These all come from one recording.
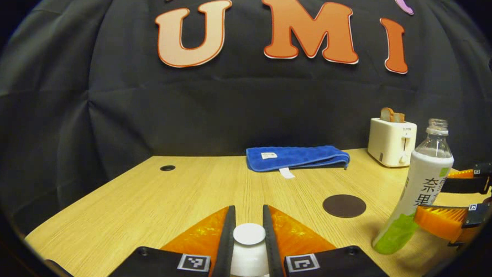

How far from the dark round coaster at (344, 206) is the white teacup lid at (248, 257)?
approx. 12.4 in
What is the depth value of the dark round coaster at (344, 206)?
approx. 12.2 in
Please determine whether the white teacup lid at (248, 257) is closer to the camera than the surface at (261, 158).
yes
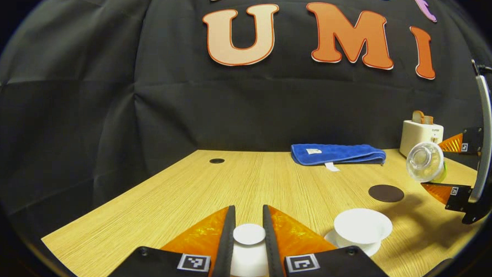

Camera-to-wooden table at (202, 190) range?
approx. 15.5 in
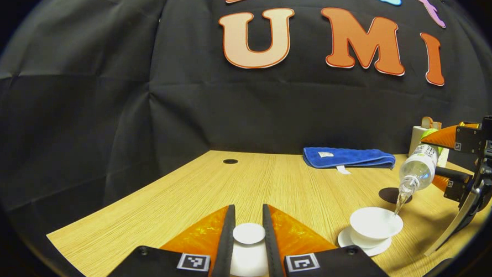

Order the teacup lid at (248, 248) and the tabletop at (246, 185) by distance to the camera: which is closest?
the teacup lid
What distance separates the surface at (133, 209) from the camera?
approx. 10.4 in
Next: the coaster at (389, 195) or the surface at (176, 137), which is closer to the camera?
the coaster at (389, 195)
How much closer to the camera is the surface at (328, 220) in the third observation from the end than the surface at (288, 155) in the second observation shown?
16.5 in
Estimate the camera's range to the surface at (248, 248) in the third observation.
approx. 3.6 in
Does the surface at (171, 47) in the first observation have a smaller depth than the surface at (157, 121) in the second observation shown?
yes
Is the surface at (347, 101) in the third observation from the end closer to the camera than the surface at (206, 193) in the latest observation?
no
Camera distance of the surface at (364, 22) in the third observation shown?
approx. 17.8 in
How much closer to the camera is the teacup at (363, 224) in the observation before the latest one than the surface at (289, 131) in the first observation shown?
18.3 in
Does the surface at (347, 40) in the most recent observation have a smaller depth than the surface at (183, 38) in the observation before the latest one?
yes
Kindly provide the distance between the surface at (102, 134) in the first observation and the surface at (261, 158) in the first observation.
approx. 25.4 in
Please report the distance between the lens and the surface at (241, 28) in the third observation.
approx. 24.2 in
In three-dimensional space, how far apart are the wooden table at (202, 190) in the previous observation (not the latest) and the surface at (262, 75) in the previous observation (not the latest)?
approx. 19.7 in
